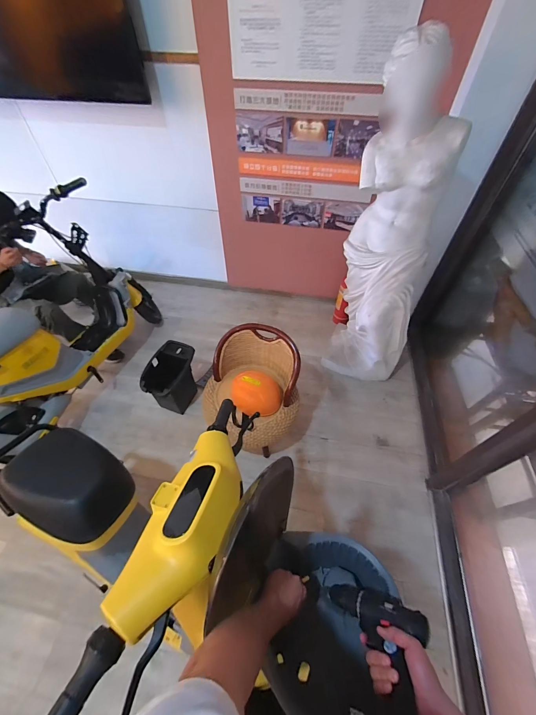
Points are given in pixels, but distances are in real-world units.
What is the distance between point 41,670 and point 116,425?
1066 mm

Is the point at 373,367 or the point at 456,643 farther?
the point at 373,367

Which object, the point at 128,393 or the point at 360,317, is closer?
the point at 360,317

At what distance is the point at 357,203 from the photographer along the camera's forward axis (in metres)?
1.72

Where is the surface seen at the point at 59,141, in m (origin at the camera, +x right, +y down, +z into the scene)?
(-1.300, -1.349, 1.799)

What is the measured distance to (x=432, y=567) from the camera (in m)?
1.34

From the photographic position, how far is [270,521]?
0.65 m

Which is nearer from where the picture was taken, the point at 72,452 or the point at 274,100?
the point at 72,452

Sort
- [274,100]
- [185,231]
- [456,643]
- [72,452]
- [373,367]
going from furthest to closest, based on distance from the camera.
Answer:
[185,231] > [373,367] > [274,100] > [456,643] > [72,452]

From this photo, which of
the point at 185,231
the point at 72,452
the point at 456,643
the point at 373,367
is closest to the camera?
the point at 72,452

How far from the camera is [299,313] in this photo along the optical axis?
2367 mm

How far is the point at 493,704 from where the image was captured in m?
1.06

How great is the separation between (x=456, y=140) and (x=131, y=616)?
1.60 meters

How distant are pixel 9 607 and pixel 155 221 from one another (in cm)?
221.6

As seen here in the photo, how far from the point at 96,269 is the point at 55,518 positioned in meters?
1.41

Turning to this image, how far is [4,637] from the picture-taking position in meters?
1.15

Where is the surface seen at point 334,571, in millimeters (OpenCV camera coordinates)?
(159, 512, 688)

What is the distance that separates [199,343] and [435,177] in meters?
1.75

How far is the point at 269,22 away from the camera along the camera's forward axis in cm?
121.5

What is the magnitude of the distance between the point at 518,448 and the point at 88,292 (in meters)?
2.41

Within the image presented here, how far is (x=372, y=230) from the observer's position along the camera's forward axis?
1413mm

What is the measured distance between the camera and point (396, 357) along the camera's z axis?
180.0 cm

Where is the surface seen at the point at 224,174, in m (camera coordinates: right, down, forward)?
(-0.264, -1.113, 1.752)
